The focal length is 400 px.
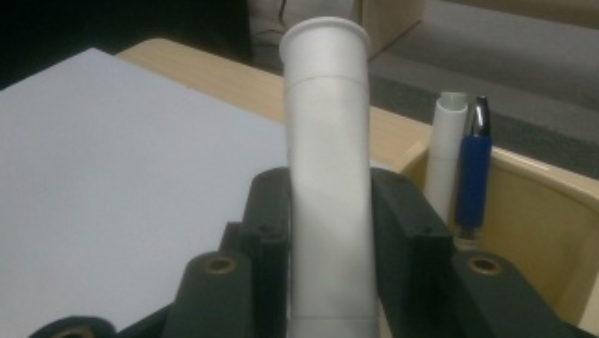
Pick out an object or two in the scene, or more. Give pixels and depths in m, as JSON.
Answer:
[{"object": "white marker", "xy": [444, 150], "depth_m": 0.170}, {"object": "blue pen", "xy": [472, 174], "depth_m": 0.169}]

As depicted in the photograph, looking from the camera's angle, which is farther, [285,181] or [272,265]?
[285,181]

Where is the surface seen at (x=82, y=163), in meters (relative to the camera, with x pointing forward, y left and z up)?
(0.364, 0.200, 0.005)

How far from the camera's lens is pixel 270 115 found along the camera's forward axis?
43.4 centimetres

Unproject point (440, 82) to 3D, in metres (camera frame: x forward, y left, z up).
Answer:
(1.727, -0.601, 0.371)

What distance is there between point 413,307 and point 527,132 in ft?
5.273

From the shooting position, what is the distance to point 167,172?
0.347 metres

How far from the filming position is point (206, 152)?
0.365 metres

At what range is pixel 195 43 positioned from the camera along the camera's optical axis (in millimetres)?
1498

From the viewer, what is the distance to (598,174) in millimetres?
1299

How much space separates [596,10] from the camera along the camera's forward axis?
1304 mm

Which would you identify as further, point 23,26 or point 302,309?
point 23,26

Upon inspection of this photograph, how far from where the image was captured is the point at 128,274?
0.891ft

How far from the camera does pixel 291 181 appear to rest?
103mm

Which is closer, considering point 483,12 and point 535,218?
point 535,218

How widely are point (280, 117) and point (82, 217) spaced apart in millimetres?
213

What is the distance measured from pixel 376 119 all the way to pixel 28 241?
327 millimetres

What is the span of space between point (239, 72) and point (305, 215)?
44.2 cm
